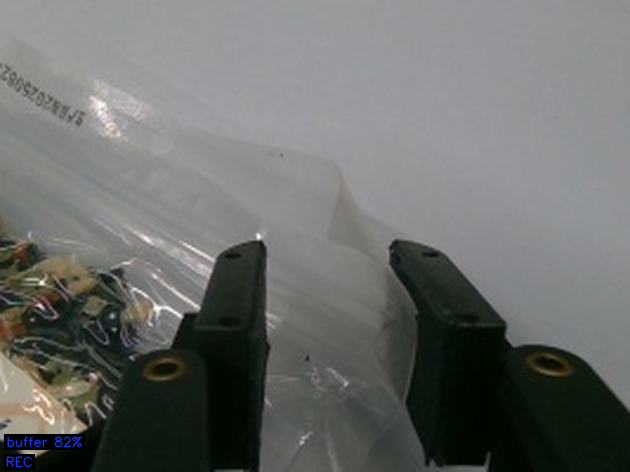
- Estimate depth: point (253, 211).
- 13.6 centimetres.
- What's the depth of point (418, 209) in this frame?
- 14.2 centimetres.
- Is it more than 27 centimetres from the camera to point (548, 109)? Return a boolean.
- False
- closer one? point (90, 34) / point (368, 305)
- Point (368, 305).
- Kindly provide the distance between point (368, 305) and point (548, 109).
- 9.9 centimetres.
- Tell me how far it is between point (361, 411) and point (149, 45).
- 16.5 centimetres.
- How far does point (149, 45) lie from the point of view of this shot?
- 19.6 centimetres.
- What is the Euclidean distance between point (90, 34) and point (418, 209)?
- 15.4 centimetres.
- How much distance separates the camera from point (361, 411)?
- 9.1 centimetres.
